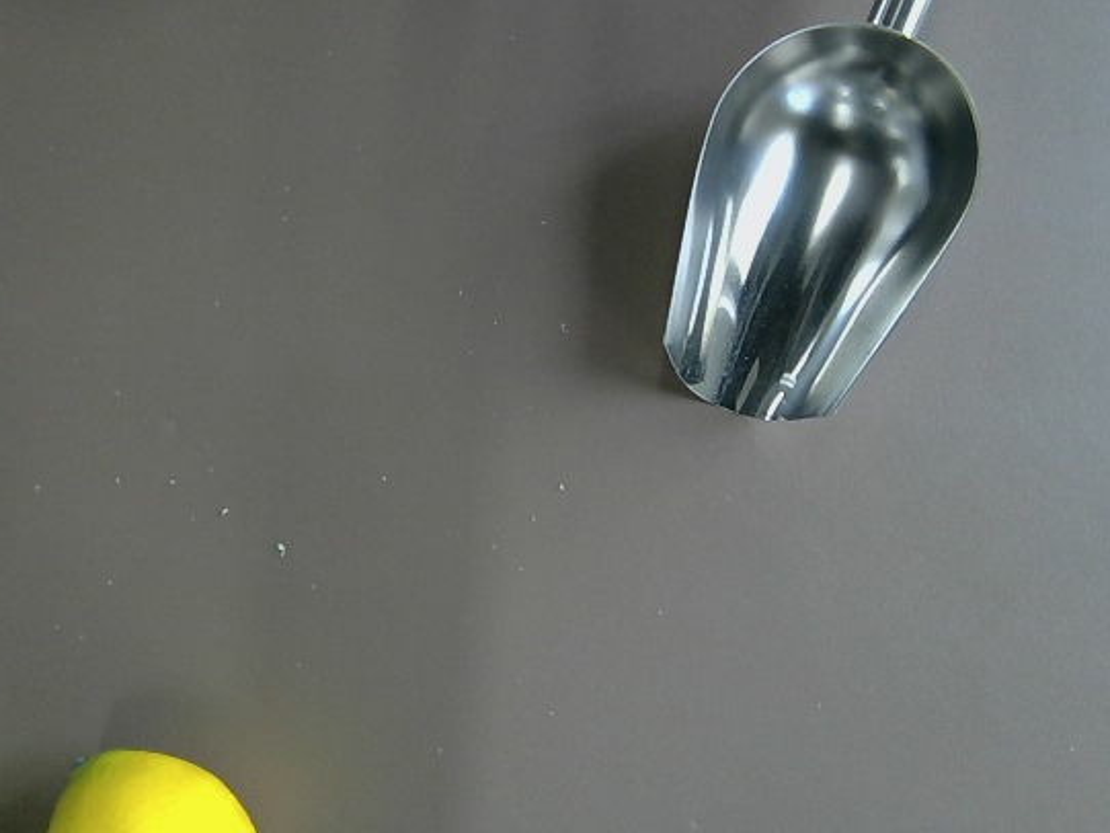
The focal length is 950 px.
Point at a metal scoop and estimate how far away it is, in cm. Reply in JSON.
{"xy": [838, 161], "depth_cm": 35.9}
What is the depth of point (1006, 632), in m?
0.365
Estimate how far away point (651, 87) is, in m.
0.384
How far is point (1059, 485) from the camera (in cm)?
36.8
